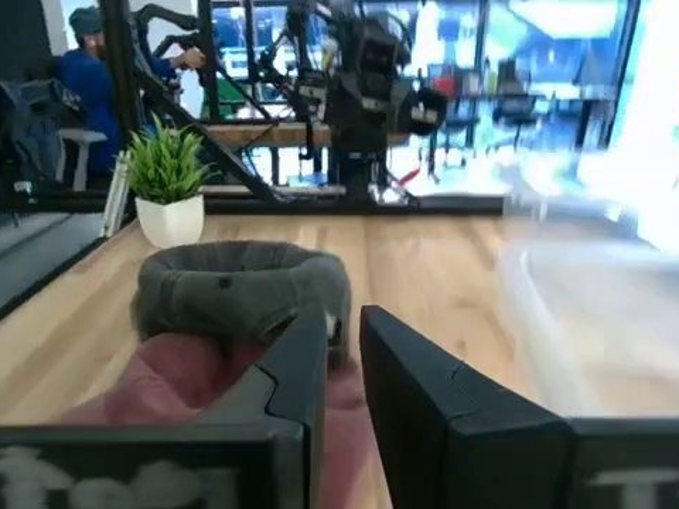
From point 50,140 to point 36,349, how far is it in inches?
22.82

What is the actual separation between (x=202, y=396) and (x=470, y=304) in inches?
11.89

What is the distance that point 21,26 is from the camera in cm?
263.9

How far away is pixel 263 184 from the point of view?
75.5 centimetres

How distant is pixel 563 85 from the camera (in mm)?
4464

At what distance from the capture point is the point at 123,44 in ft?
2.115

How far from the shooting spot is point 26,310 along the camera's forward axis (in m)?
0.452

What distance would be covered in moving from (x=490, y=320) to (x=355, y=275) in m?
0.162

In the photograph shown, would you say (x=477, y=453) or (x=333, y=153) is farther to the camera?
(x=333, y=153)

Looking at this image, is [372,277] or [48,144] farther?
[48,144]

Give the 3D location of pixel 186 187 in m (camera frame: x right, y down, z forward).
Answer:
(-0.197, -0.086, 0.576)

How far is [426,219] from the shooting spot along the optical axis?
2.451ft

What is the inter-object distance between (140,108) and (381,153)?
0.378 m

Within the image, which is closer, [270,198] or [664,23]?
[270,198]

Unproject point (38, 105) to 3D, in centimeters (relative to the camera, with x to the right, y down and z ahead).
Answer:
(-54.1, -26.9, 78.7)

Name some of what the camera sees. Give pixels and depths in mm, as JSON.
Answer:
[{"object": "small potted plant", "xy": [170, 176], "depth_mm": 567}]

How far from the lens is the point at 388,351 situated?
8.3cm

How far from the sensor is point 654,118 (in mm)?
4406
